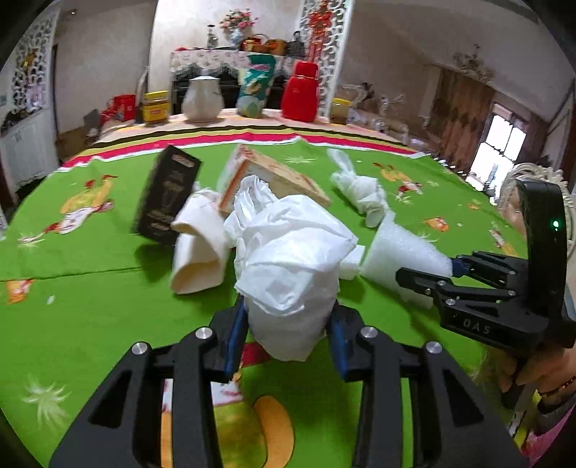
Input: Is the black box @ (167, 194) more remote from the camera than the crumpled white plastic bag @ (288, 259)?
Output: Yes.
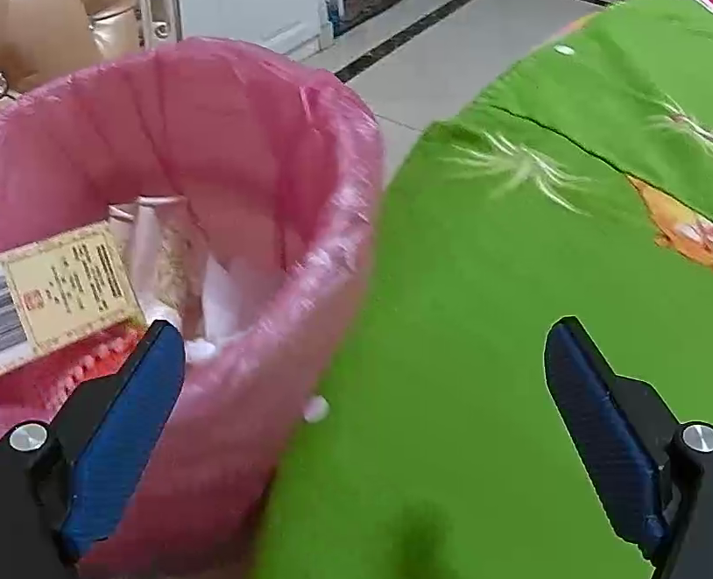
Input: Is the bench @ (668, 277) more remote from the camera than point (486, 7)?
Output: No.
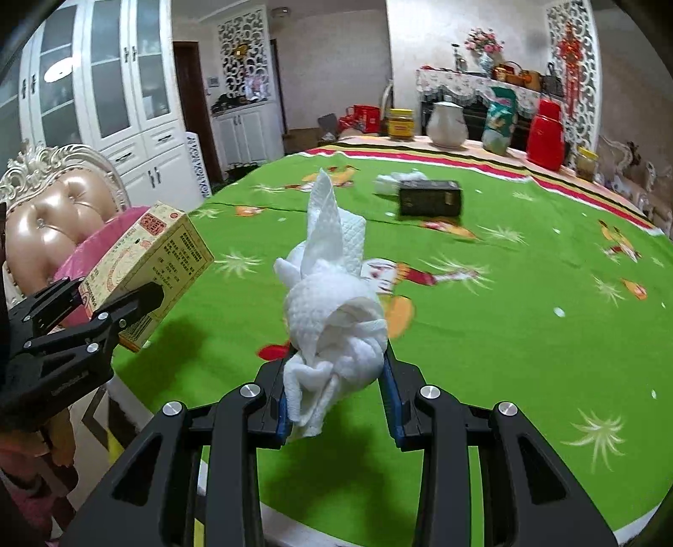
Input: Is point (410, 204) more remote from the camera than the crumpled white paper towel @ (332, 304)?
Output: Yes.
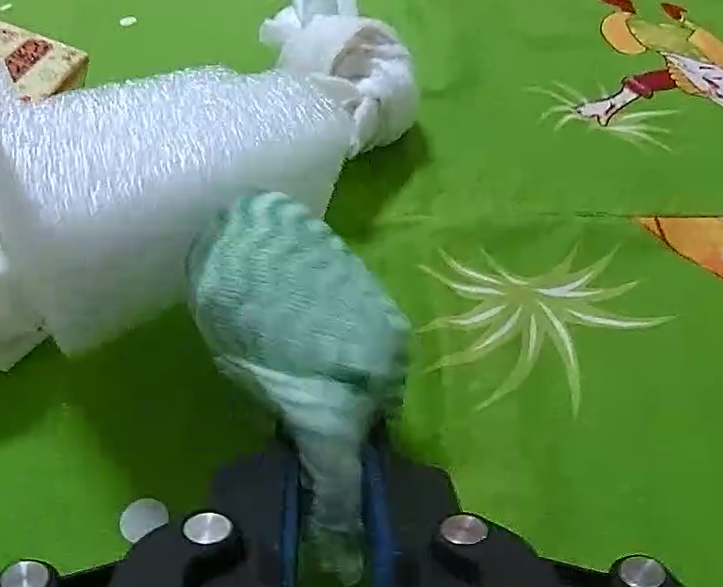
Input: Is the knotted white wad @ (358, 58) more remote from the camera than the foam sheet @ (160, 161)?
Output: Yes.
